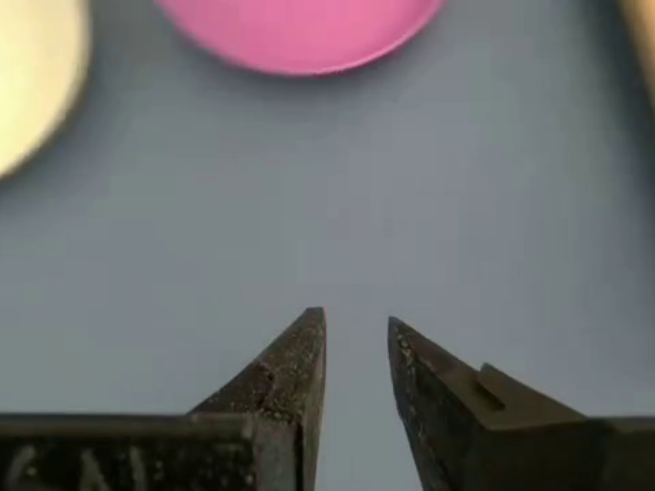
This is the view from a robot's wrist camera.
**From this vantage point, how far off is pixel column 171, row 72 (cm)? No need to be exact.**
The depth is 27 cm.

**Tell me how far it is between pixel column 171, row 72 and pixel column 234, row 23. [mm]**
roughly 50 mm

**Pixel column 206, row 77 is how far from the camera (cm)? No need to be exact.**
Somewhere near 27 cm.

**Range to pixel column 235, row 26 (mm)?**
Somewhere near 276 mm.

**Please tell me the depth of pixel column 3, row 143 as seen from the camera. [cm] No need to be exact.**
I'd estimate 25 cm.

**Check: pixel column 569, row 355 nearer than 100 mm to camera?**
No.

